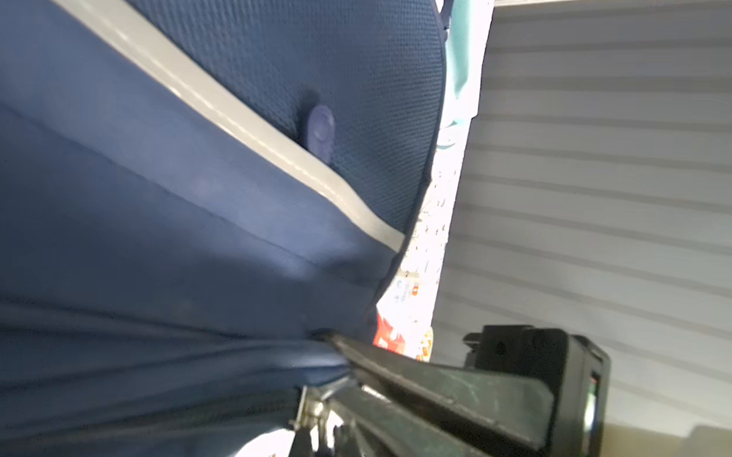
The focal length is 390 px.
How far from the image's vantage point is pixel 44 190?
5.6cm

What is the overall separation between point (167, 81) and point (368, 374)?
10.2 cm

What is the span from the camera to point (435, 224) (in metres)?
0.662

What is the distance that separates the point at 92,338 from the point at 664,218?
2.617ft

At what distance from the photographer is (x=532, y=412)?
0.134 m

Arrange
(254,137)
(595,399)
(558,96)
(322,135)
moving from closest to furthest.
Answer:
(254,137)
(322,135)
(595,399)
(558,96)

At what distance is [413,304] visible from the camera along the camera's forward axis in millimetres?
634

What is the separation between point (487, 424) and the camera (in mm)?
129

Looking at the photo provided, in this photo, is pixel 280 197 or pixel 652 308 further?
pixel 652 308

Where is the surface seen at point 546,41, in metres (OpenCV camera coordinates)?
(0.326, -0.323, 0.762)

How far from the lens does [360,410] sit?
12.3 cm

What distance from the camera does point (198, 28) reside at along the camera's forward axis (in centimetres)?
7.1

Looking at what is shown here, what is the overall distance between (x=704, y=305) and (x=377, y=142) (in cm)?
71.7

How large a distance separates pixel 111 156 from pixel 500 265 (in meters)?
0.767

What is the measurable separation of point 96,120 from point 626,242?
78.7cm

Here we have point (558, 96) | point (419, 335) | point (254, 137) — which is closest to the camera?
point (254, 137)

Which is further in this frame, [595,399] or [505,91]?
[505,91]

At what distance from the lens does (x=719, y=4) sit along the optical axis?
0.666 metres

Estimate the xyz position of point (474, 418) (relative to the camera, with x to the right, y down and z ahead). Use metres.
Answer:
(0.033, 0.056, 0.129)

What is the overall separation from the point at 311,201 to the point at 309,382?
0.052 meters

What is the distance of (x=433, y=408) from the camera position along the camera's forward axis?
13.1 cm

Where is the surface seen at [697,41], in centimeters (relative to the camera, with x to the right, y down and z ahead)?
(51.2, -27.5, 67.4)

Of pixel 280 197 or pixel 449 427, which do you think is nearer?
pixel 280 197
